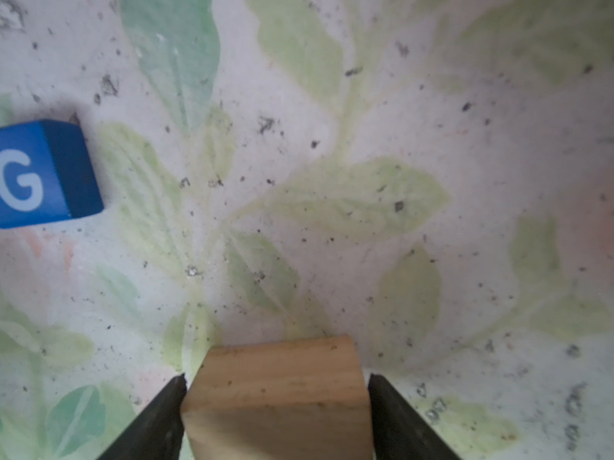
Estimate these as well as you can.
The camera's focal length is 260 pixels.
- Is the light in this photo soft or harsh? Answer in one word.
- Soft
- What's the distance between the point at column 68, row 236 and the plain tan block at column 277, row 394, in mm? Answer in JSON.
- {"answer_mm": 98}
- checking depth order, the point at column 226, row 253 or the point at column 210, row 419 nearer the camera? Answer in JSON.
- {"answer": "point at column 210, row 419"}
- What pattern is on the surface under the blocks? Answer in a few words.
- Faded green leaves and stems
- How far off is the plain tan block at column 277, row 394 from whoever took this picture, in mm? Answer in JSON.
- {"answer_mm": 78}
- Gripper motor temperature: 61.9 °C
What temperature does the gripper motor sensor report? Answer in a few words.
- 61.9 °C
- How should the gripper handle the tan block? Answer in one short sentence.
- Grip it firmly by its two opposite sides.
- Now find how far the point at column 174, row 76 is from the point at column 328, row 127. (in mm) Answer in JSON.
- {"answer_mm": 53}
